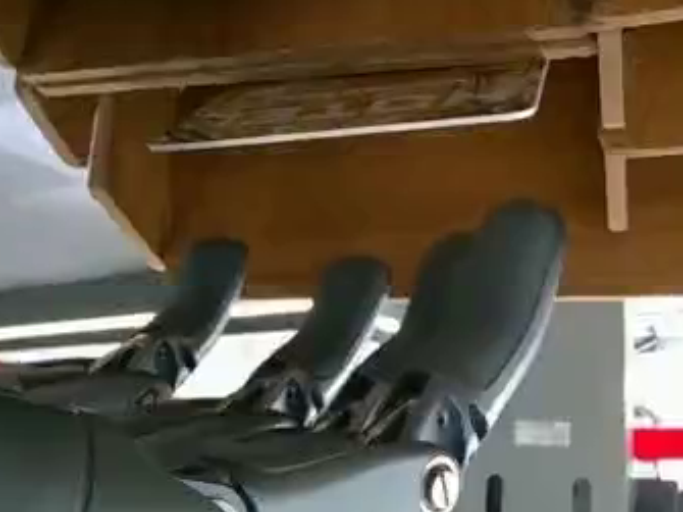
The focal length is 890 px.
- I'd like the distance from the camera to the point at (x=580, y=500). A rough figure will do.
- ~100 cm
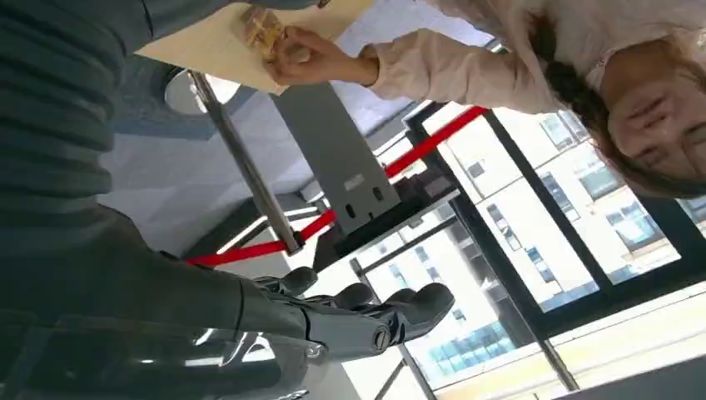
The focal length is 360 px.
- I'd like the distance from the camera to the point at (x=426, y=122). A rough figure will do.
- ~362 cm
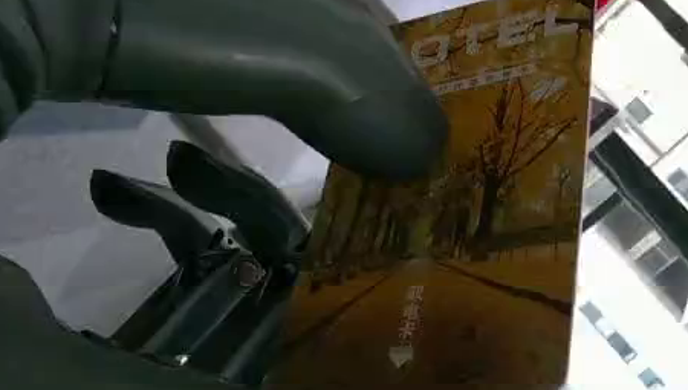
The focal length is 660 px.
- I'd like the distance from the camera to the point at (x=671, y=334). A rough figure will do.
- ~321 cm
